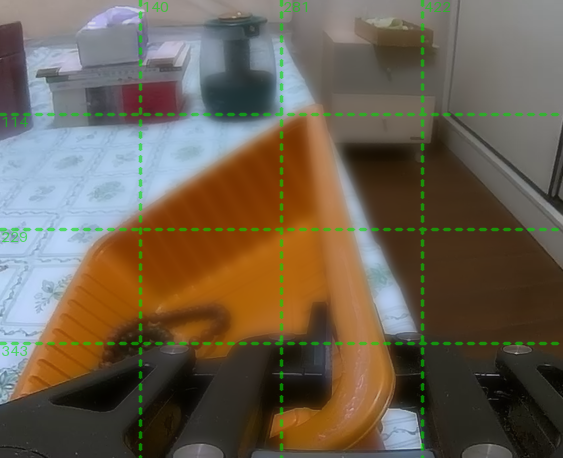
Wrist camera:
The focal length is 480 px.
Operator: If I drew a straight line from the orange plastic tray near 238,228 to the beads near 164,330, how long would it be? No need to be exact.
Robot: They're about 102 mm apart.
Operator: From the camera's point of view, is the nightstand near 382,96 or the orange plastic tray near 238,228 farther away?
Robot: I think the nightstand.
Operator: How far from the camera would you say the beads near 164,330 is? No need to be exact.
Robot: Around 284 mm.
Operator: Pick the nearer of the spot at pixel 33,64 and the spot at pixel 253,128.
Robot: Looks like the spot at pixel 253,128.
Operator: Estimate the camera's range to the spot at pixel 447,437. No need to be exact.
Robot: Estimated at 62 mm.
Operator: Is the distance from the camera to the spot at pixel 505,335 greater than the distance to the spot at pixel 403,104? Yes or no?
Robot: No
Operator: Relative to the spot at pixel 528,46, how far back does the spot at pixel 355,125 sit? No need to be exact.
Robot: Around 452 mm, I think.
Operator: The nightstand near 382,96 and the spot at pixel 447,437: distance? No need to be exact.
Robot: They're about 1847 mm apart.
